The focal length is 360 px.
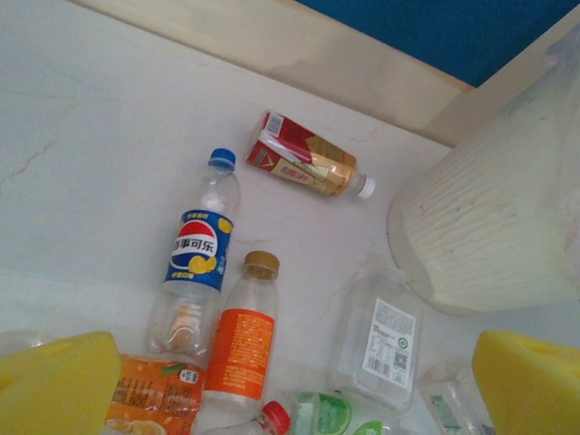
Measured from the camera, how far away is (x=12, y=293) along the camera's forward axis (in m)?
0.316

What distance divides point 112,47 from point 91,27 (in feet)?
0.125

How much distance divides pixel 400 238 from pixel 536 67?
344mm

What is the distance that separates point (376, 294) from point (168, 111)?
0.349 metres

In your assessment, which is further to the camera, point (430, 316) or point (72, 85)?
point (430, 316)

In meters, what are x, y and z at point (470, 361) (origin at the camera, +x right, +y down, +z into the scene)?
(0.256, 0.205, 0.502)

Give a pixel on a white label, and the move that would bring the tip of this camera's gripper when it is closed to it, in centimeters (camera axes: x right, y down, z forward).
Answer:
(384, 340), offset (10.4, 10.4, 30.6)

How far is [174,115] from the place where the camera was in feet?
1.528

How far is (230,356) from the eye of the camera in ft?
1.047

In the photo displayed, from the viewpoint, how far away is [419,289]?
0.503 metres

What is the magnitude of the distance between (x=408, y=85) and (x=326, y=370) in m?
0.456

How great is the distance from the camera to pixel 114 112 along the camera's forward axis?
1.414 feet

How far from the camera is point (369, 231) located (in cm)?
52.5

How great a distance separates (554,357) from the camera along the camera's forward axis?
0.075 meters

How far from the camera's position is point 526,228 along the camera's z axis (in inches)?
13.71

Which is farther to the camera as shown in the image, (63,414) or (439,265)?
(439,265)

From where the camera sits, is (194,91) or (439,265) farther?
(194,91)

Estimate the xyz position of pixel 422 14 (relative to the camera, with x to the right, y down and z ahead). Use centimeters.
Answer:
(17.8, -27.3, 47.7)
